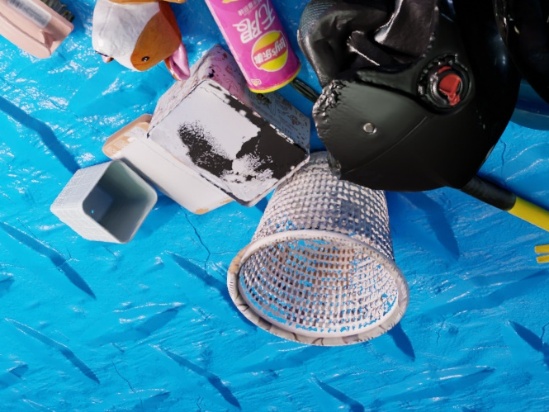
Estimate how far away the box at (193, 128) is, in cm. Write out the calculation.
Opposite edges: (162, 192), (274, 91)
Real span ~ 20.1 cm
Span in pixels = sqrt((274 - 162)**2 + (192 - 91)**2) = 151 px
Focal length ~ 760 px
Distance from the camera = focal length * real span / span in pixels = 760 * 20.1 / 151 = 101.2 cm
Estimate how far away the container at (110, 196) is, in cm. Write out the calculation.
Opposite edges: (72, 175), (140, 226)
Real span ~ 11.9 cm
Span in pixels = sqrt((140 - 72)**2 + (226 - 175)**2) = 85 px
Distance from the camera = focal length * real span / span in pixels = 760 * 11.9 / 85 = 106.4 cm
